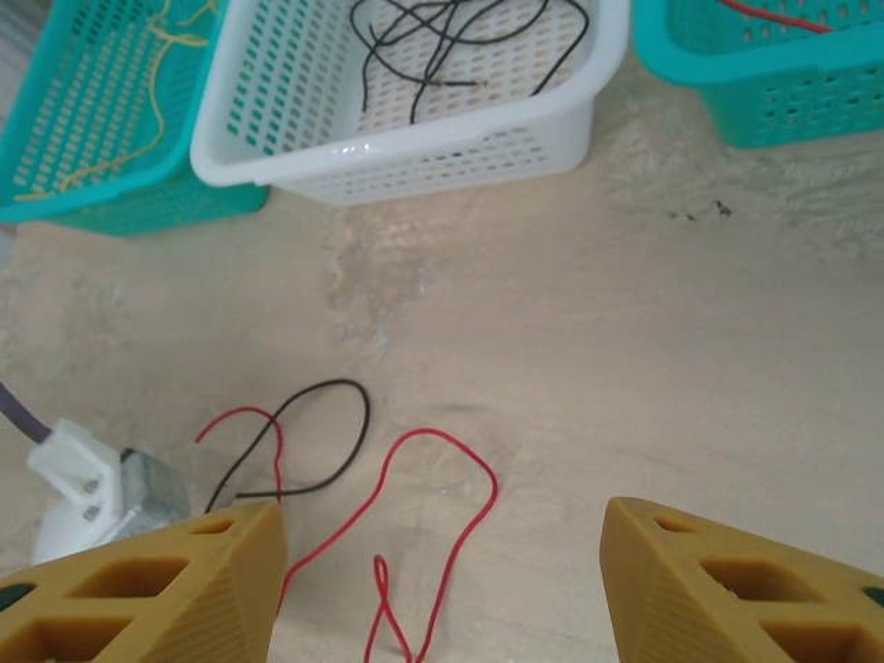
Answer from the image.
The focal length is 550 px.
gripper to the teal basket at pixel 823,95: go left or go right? right
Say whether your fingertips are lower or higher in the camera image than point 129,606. higher
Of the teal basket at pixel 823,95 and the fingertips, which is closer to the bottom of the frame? the fingertips
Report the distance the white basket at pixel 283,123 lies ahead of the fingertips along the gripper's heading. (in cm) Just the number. 34.4
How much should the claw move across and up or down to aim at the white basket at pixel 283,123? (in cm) left: 11.6, up: 2.8
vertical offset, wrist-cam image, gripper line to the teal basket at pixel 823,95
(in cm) up: 5.7
